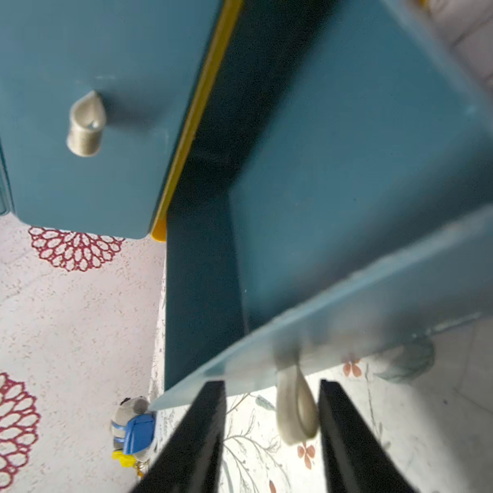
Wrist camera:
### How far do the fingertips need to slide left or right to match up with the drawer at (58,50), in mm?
76 mm left

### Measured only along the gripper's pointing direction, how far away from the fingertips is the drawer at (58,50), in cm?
5.1 cm

